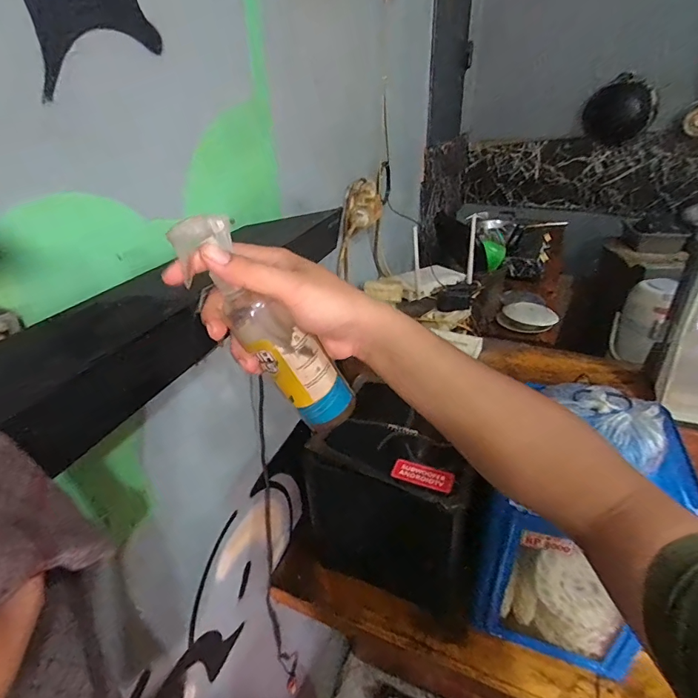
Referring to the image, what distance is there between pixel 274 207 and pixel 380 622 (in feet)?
2.30

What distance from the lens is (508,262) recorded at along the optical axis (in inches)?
76.33

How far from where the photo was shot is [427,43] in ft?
4.21

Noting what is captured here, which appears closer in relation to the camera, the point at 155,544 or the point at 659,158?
the point at 155,544

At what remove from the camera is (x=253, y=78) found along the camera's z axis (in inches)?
20.21

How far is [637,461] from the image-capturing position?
49.5cm

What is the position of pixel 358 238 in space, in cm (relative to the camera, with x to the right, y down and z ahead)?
(2.3, -27.3, 104.6)

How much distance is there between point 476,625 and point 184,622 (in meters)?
0.44

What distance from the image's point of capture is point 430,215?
1746 millimetres

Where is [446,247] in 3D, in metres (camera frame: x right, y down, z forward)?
(0.394, -0.412, 1.706)

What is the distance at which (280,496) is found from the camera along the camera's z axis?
0.78 m

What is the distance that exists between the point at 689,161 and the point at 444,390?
2.46 meters

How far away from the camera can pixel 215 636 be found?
25.46 inches

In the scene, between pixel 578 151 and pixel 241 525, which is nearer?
pixel 241 525

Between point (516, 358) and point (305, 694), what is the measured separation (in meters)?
1.23

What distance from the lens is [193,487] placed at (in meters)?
0.54

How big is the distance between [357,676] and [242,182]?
1.55 meters

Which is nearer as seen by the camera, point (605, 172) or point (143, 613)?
point (143, 613)

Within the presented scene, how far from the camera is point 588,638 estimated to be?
60.6 cm

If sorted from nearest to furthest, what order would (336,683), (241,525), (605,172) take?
(241,525) < (336,683) < (605,172)

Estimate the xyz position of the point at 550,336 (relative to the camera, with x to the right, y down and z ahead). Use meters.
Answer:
(0.739, -0.045, 1.543)

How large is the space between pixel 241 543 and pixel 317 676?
3.293 ft

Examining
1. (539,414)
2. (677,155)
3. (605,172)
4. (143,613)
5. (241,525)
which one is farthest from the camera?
(605,172)
